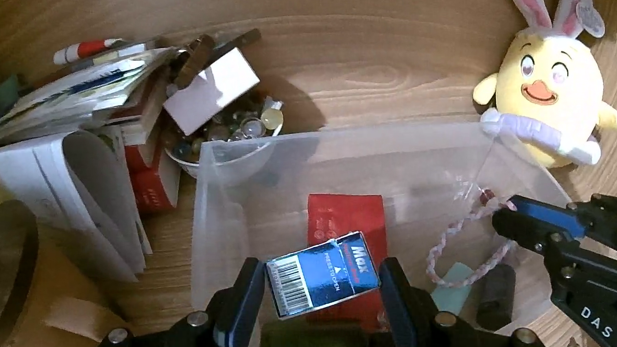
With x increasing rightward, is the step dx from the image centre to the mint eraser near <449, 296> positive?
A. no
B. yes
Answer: B.
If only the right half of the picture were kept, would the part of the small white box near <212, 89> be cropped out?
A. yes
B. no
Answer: A.
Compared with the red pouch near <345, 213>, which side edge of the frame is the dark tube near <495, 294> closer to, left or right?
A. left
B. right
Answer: B.
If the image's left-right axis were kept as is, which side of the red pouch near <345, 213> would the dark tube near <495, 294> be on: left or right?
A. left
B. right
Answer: B.
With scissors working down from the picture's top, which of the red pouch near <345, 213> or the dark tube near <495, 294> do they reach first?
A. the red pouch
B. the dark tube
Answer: A.
